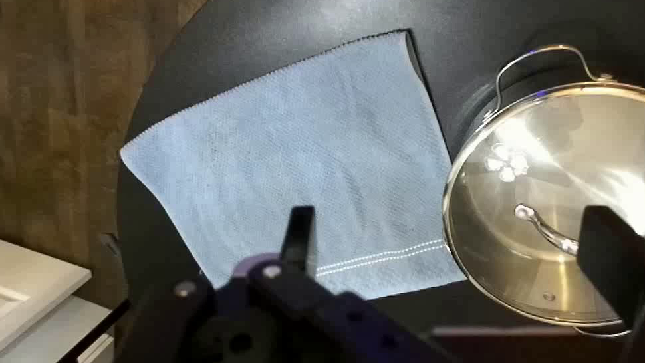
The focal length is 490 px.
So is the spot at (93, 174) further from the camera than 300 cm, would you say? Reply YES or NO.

NO.

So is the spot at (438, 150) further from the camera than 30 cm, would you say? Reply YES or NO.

YES.

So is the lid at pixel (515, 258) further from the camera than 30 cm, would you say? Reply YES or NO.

YES.

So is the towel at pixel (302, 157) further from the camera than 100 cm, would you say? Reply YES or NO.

NO.

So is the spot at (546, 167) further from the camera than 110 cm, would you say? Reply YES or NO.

NO.

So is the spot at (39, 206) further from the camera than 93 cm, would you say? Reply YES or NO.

YES.

